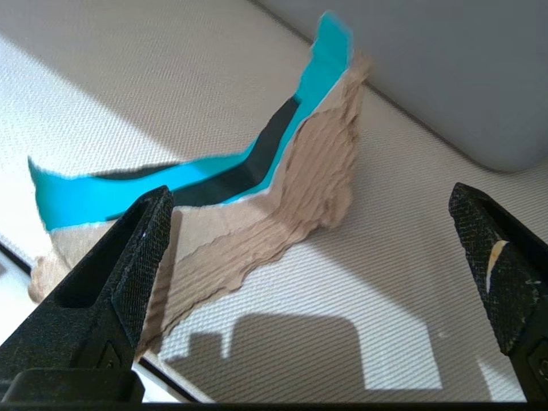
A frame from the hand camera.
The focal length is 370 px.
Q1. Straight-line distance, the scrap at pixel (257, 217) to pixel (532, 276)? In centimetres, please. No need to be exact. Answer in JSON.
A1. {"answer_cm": 9}

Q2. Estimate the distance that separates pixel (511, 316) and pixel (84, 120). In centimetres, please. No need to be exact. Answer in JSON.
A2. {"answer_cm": 16}

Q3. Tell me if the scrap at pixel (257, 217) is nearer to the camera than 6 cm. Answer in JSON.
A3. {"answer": false}

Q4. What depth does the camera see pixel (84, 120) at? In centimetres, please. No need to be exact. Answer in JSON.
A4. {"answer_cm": 15}

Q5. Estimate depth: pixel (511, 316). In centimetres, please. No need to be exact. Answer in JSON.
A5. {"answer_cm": 8}

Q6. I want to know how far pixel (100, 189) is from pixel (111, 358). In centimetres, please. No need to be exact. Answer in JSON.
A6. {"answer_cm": 7}

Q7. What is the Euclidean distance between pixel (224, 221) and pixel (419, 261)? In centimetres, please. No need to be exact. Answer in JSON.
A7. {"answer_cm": 8}

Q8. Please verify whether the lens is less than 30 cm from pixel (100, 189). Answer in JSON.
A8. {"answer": true}

